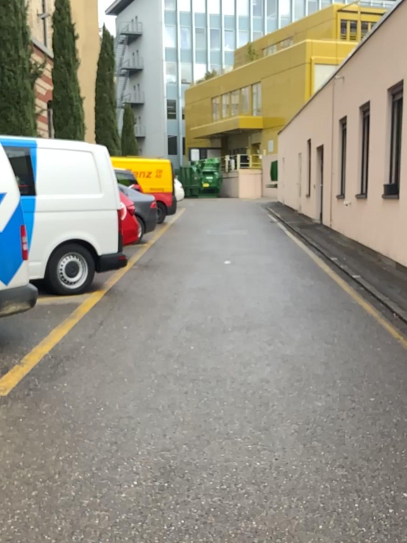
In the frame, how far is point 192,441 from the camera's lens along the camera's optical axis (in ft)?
13.7

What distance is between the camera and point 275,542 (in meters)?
3.06

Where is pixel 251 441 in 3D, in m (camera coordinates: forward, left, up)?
(4.17, -0.27, -0.97)

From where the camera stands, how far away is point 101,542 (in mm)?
3046

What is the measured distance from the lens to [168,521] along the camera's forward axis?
10.6 feet

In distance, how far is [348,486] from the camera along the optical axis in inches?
142

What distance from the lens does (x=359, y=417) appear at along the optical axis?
178 inches

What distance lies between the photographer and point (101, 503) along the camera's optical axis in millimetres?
3403

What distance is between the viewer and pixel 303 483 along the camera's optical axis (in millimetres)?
3635

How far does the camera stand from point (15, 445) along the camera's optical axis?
4127 millimetres
